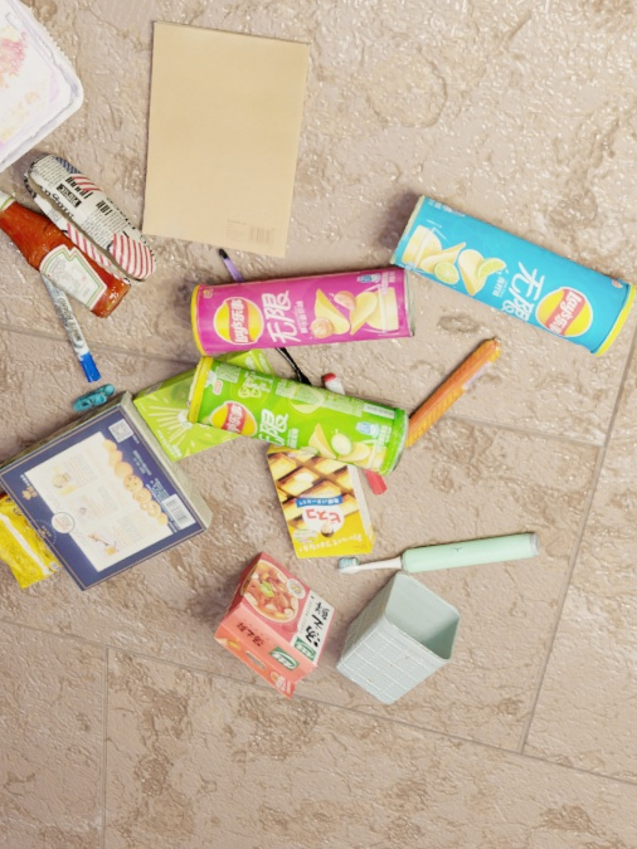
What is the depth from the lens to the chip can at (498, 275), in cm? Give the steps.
Opposite edges: (405, 226), (623, 323)
Real size across the view ~ 21.8 cm
Size in the image = sqrt((623 - 405)**2 + (323 - 226)**2) = 239 px
Focal length ~ 1160 px
Depth = focal length * real size / size in the image = 1160 * 21.8 / 239 = 105.8 cm
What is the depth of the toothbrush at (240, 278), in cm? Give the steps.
Opposite edges: (218, 249), (304, 383)
Real size across the view ~ 16.5 cm
Size in the image = sqrt((304 - 218)**2 + (383 - 249)**2) = 159 px
Depth = focal length * real size / size in the image = 1160 * 16.5 / 159 = 120.4 cm
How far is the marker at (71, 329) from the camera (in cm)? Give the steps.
Opposite edges: (46, 275), (94, 382)
Real size across the view ~ 12.7 cm
Size in the image = sqrt((94 - 46)**2 + (382 - 275)**2) = 117 px
Depth = focal length * real size / size in the image = 1160 * 12.7 / 117 = 125.9 cm
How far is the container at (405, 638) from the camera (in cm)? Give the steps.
Opposite edges: (435, 593), (363, 689)
Real size across the view ~ 13.4 cm
Size in the image = sqrt((435 - 363)**2 + (689 - 593)**2) = 120 px
Depth = focal length * real size / size in the image = 1160 * 13.4 / 120 = 129.5 cm
